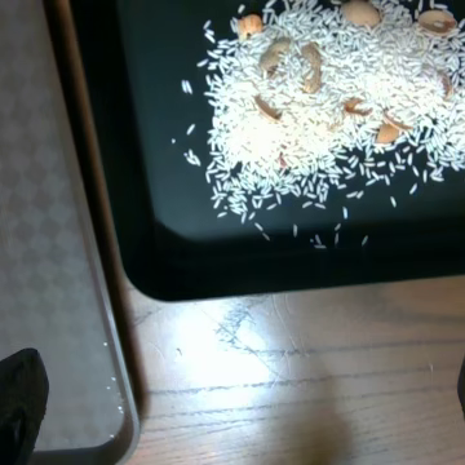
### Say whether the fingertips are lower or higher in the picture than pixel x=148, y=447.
higher

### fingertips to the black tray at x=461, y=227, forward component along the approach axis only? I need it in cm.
15.6 cm

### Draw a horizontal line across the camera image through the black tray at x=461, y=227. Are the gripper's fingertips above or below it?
below

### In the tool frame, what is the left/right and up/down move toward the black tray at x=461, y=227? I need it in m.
0.129 m to the right; 0.031 m down

